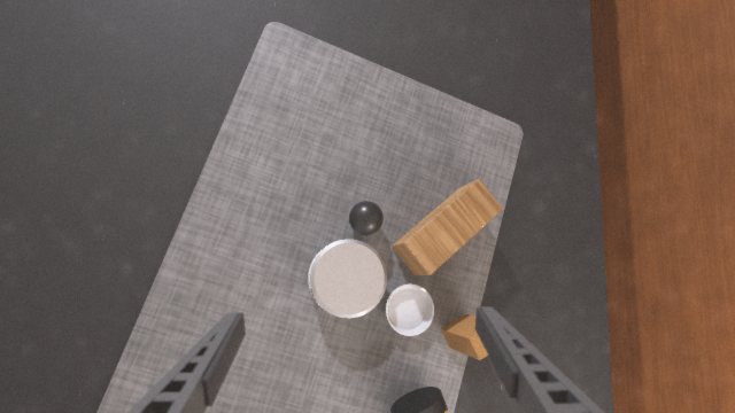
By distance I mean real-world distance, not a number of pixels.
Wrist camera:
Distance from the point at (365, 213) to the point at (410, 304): 12.4 centimetres
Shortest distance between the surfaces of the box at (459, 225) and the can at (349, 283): 2.5 centimetres
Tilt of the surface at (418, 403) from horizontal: 90°
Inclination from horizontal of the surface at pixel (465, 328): 90°
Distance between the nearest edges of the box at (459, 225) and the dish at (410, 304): 1.1 centimetres
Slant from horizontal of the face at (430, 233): 0°
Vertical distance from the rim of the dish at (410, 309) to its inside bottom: 0.9 centimetres
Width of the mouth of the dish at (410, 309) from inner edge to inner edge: 5.4 centimetres
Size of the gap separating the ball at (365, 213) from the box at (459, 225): 2.7 centimetres
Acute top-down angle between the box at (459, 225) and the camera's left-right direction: 40°
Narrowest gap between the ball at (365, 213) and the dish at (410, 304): 6.9 centimetres
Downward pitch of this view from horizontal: 74°
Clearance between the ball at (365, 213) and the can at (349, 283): 0.9 centimetres
